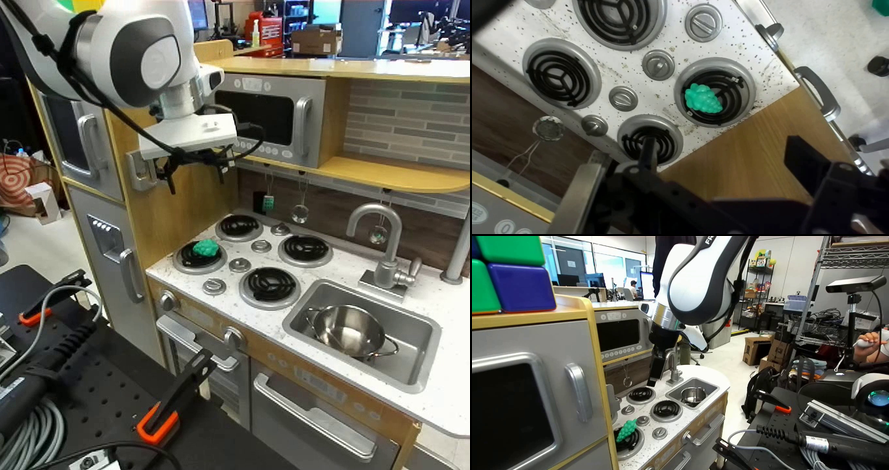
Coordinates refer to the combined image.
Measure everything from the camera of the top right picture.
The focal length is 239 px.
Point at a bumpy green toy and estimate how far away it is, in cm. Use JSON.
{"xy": [703, 98], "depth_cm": 34.3}
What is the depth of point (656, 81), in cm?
40.3
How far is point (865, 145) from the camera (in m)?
1.063
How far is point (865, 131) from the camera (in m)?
1.077
